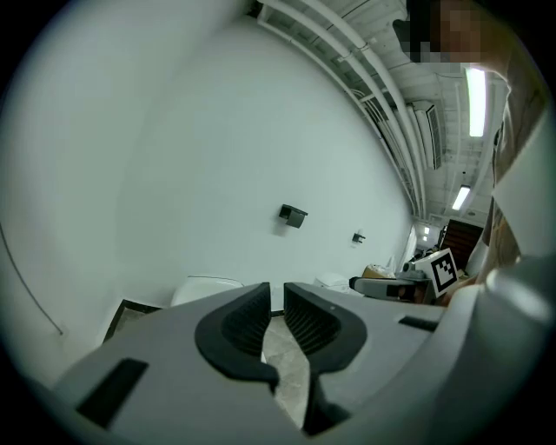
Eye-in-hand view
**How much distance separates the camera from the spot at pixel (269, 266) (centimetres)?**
about 102.4 cm

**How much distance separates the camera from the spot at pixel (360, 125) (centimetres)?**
about 121.2 cm

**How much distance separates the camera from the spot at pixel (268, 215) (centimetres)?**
about 92.4 cm

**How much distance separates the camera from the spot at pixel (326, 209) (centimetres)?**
about 118.5 cm

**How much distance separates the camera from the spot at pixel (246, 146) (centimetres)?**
about 75.0 cm

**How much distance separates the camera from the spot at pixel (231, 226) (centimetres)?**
about 82.1 cm

